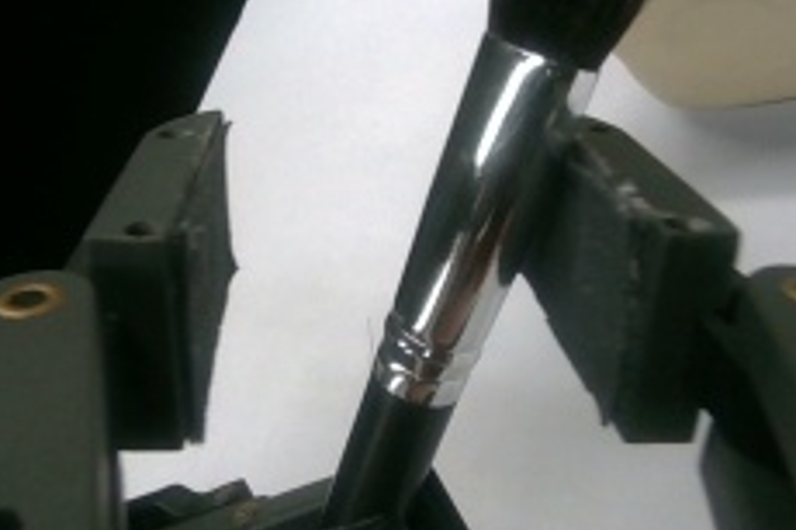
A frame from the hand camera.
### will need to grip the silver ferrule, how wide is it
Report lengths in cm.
Edge to edge, the silver ferrule spans 1.2 centimeters.

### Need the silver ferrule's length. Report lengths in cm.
The longest visible dimension of the silver ferrule is 4.2 centimeters.

